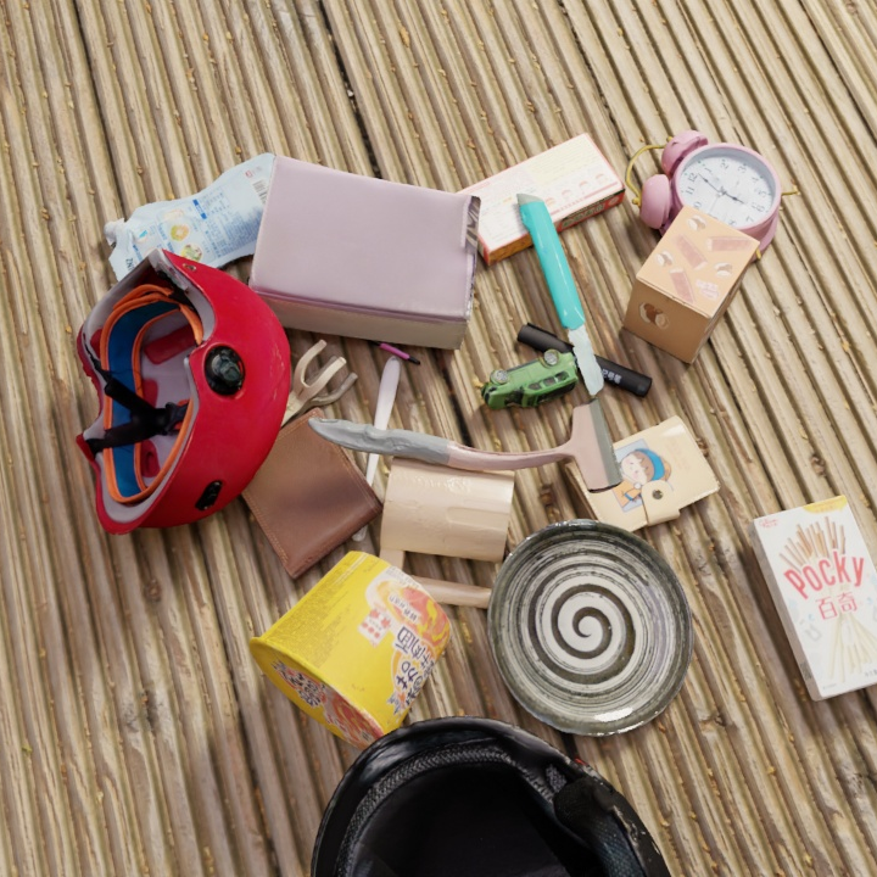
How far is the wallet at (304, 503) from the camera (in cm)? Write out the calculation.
Opposite edges: (281, 429), (356, 533)
True size ≈ 11.1 cm
Size in the image = √((356 − 281)² + (533 − 429)²) = 128 px
Focal length ≈ 1120 px
Depth = focal length × true size / size in the image = 1120 × 11.1 / 128 = 97.1 cm
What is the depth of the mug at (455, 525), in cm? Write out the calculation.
Opposite edges: (454, 469), (438, 601)
True size ≈ 11.3 cm
Size in the image = √((454 − 438)² + (601 − 469)²) = 133 px
Depth = focal length × true size / size in the image = 1120 × 11.3 / 133 = 95.2 cm
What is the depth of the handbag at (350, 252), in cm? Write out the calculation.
Opposite edges: (256, 236), (473, 280)
True size ≈ 20.2 cm
Size in the image = √((473 − 256)² + (280 − 236)²) = 221 px
Depth = focal length × true size / size in the image = 1120 × 20.2 / 221 = 102.4 cm
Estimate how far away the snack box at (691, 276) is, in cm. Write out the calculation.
Opposite edges: (722, 222), (652, 344)
True size ≈ 12.9 cm
Size in the image = √((722 − 652)² + (344 − 222)²) = 141 px
Depth = focal length × true size / size in the image = 1120 × 12.9 / 141 = 102.5 cm
